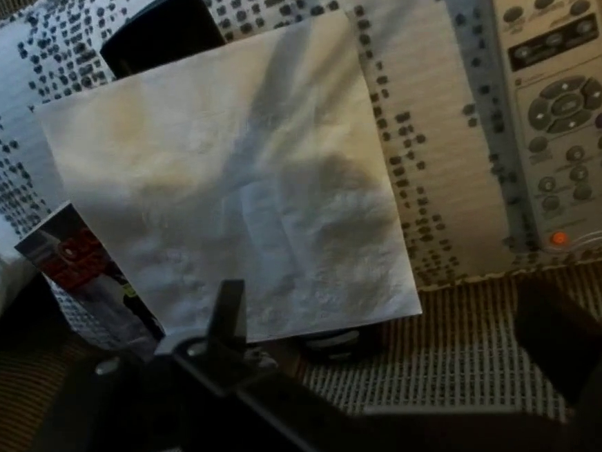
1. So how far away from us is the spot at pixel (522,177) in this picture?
I'd estimate 24.0 cm.
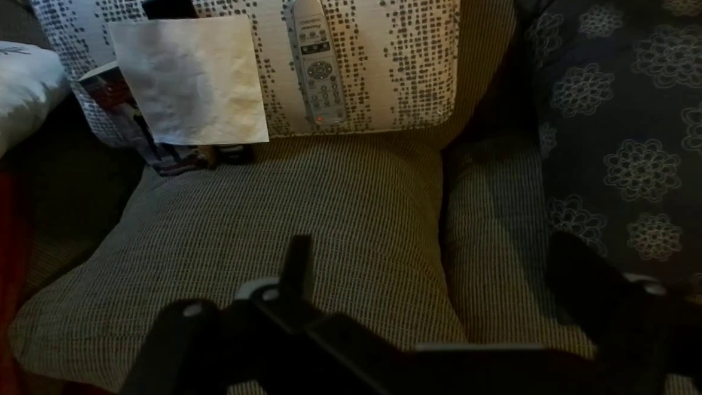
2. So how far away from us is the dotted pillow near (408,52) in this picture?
I'd estimate 55.3 cm.
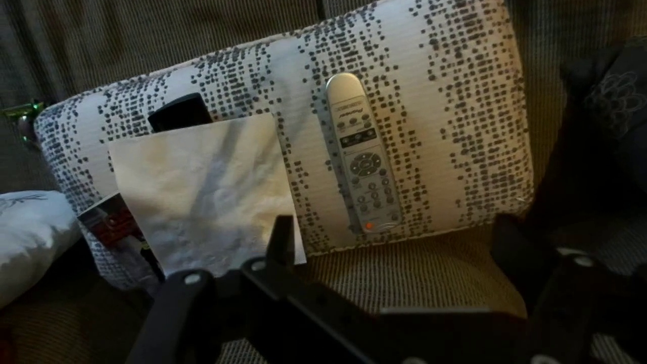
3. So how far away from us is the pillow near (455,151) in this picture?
I'd estimate 37.6 cm.
